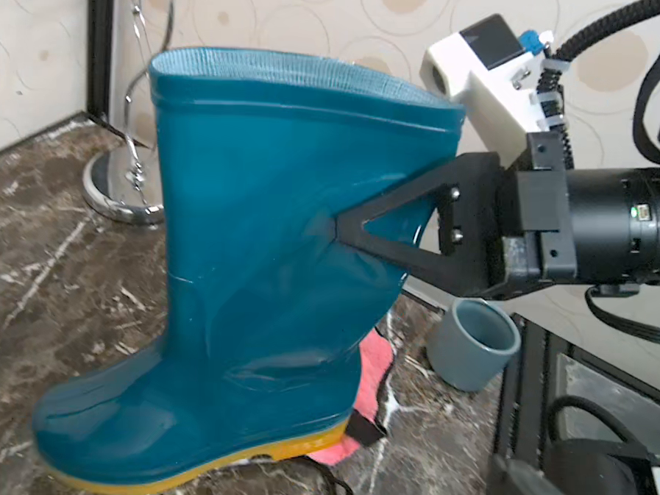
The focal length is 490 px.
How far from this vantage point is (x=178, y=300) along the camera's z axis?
251 mm

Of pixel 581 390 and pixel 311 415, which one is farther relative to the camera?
pixel 581 390

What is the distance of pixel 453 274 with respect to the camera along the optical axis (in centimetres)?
26.6

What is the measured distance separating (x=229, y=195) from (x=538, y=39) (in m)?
0.20

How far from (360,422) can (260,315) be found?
0.24m

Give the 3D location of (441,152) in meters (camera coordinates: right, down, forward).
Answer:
(0.055, -0.047, 0.268)

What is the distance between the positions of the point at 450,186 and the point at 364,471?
327mm

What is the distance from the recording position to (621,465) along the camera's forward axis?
1.332ft

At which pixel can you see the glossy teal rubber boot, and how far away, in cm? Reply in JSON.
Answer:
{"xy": [265, 268], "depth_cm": 26.0}

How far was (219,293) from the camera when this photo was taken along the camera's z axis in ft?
0.84

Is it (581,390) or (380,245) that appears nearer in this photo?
(380,245)

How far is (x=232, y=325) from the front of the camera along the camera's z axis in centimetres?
27.2

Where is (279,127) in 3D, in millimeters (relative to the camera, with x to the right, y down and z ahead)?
(-24, -51, 220)

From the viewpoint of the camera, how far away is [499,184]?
0.868 ft

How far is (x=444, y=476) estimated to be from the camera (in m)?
0.53

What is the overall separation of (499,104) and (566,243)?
84 mm

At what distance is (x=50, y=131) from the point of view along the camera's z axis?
694mm

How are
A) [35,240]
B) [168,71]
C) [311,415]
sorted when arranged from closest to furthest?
1. [168,71]
2. [311,415]
3. [35,240]
